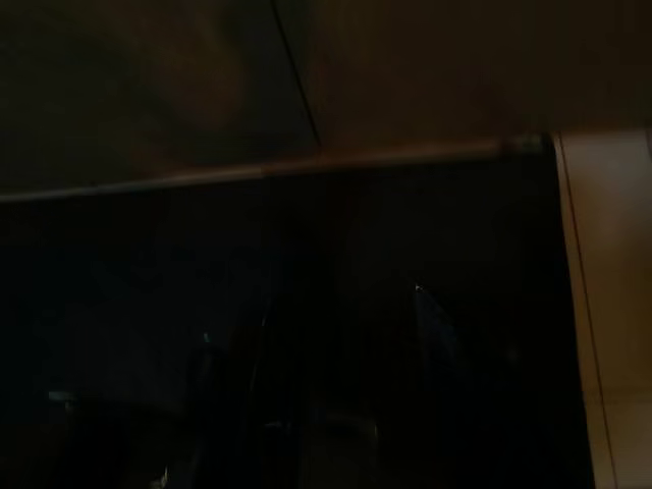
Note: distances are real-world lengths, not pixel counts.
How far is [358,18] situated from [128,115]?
28.1cm

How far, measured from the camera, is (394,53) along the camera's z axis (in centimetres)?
38.7

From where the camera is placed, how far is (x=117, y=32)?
0.34 meters

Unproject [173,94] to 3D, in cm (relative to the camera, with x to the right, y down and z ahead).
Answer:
(-15.8, -15.0, 42.7)

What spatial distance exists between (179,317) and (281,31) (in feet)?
1.54

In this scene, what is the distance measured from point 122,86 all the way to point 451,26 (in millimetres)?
316

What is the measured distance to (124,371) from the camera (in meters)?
0.65

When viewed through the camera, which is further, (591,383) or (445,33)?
(591,383)

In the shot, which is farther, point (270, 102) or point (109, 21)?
point (270, 102)

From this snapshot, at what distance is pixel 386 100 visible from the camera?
46.8 cm

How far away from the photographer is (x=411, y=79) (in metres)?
0.43

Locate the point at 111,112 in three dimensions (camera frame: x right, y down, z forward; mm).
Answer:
(-237, -139, 454)

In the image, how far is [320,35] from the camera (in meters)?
0.36

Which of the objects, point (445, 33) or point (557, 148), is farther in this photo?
point (557, 148)

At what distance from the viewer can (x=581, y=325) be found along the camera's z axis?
591 mm

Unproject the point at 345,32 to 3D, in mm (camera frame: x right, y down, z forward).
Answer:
(17, -177, 354)

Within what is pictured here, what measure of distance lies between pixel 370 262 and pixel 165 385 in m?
0.37

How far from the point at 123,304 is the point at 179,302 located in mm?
97

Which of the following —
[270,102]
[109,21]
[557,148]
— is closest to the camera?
[109,21]

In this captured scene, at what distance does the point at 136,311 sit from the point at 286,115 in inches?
16.18

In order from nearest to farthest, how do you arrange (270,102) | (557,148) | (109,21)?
(109,21) < (270,102) < (557,148)

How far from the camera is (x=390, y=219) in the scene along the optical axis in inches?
25.12

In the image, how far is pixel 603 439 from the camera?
1.864 ft
